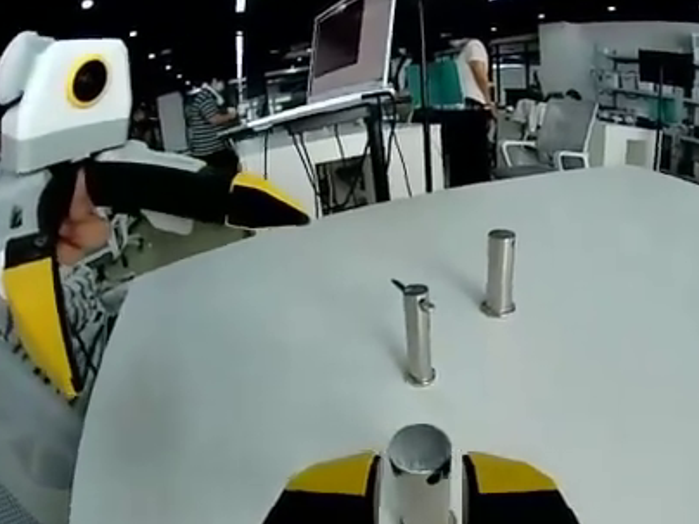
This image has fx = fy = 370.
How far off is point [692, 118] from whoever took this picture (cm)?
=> 298.1 centimeters
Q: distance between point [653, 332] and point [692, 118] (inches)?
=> 216.7 inches
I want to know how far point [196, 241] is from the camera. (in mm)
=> 3194 millimeters
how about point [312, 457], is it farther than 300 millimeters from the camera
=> no
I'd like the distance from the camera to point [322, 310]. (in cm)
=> 30.6 centimeters
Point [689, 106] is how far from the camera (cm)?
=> 296.8 centimeters
